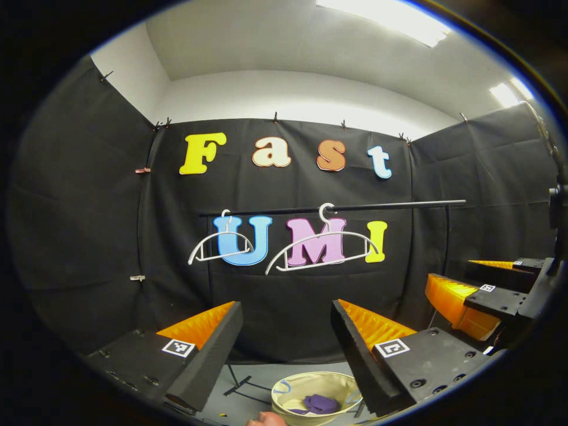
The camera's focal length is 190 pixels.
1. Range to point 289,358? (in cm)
93.0 cm
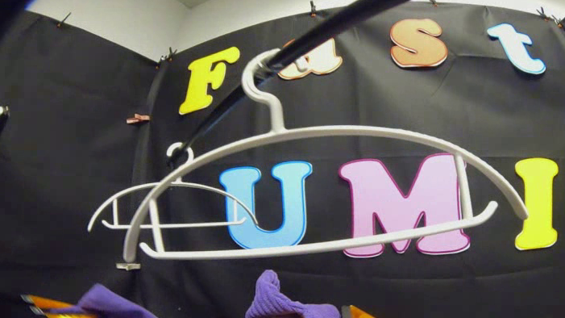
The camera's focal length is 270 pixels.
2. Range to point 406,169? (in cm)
63.6 cm
